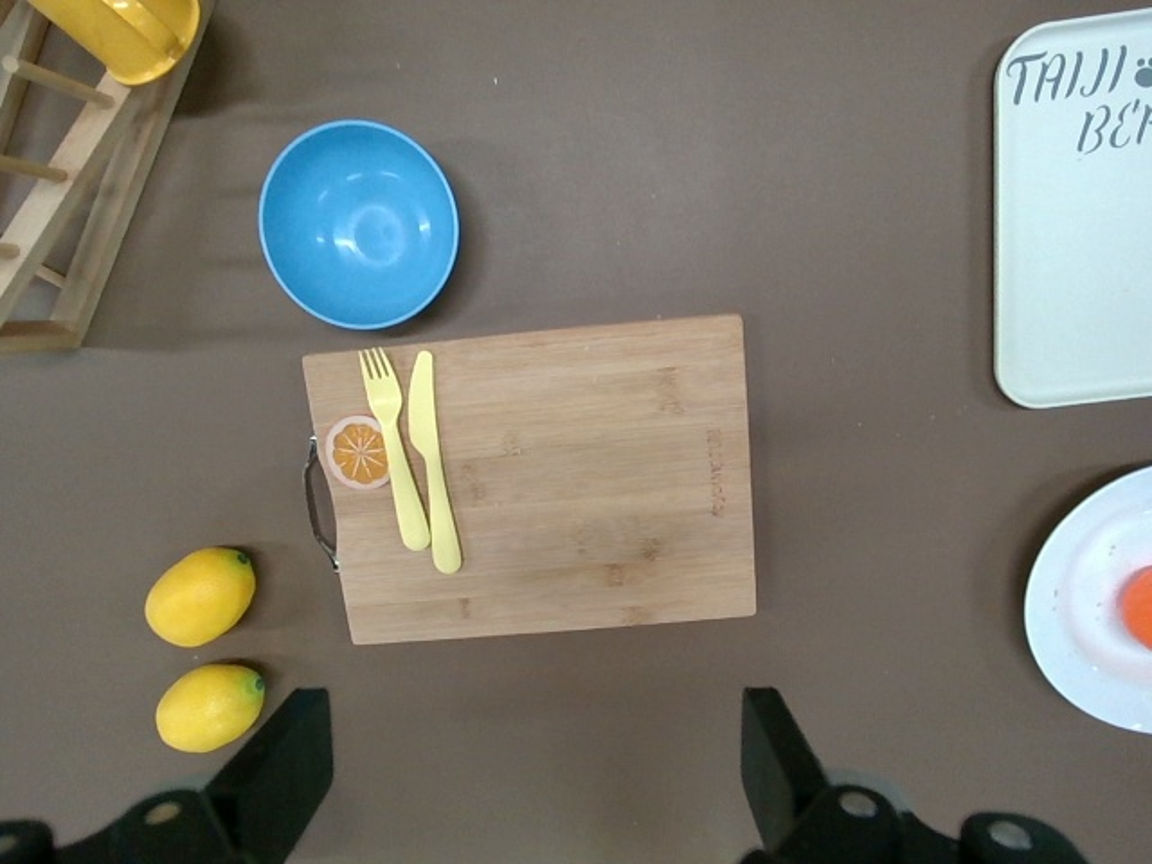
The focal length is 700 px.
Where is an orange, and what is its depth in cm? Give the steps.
Pixel: (353, 449)
Edges: (357, 416), (357, 488)
Span in pixels = 488 - 416 = 72 px
True span ~ 5.6 cm
Distance = focal length * true span / span in pixels = 700 * 5.6 / 72 = 54.4 cm
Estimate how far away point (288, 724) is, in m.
0.13
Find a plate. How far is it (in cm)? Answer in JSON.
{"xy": [1093, 661], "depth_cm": 55.8}
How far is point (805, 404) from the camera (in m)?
0.53
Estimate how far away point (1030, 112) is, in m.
0.49
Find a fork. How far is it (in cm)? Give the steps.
Pixel: (382, 386)
Edges: (374, 347), (419, 550)
Span in pixels = sqrt((419 - 374)**2 + (550 - 347)**2) = 208 px
True span ~ 15.9 cm
Distance = focal length * true span / span in pixels = 700 * 15.9 / 208 = 53.5 cm
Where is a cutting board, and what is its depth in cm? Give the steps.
Pixel: (594, 441)
Edges: (331, 498), (747, 465)
Span in pixels = sqrt((747 - 331)**2 + (498 - 465)**2) = 417 px
True span ~ 32.3 cm
Distance = focal length * true span / span in pixels = 700 * 32.3 / 417 = 54.2 cm
